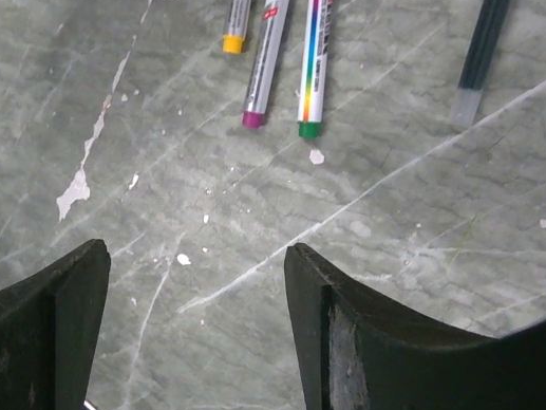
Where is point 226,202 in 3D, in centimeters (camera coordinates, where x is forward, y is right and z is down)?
(24.2, -2.5, -0.1)

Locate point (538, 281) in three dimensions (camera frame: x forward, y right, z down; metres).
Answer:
(0.208, 0.110, 0.032)

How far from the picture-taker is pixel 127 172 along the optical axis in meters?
0.256

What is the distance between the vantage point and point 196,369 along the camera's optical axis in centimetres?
26.9

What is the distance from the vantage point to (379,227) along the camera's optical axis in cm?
22.2

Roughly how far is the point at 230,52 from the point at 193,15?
0.032 m

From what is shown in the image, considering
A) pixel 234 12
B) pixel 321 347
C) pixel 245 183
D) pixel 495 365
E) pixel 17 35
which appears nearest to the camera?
pixel 495 365

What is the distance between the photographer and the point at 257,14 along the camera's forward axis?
0.218m

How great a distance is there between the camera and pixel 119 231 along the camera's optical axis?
26.6cm

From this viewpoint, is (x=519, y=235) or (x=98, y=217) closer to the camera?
(x=519, y=235)

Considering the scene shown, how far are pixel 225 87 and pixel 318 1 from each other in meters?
0.060

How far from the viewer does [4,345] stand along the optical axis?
0.232 ft

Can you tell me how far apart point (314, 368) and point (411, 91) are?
0.142m

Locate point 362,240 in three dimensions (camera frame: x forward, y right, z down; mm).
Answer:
(226, 42, 17)

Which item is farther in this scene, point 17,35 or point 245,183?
point 17,35

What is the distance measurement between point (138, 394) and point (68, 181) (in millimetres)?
143

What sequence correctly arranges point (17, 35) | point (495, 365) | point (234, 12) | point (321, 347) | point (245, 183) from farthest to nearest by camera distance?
point (17, 35)
point (245, 183)
point (234, 12)
point (321, 347)
point (495, 365)

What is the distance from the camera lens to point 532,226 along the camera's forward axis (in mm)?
205

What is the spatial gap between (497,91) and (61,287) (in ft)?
0.596

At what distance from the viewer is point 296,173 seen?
22.8 centimetres

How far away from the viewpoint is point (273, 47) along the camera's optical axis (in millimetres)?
210

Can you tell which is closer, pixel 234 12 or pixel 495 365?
pixel 495 365

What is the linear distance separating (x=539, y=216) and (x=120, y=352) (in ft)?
0.783
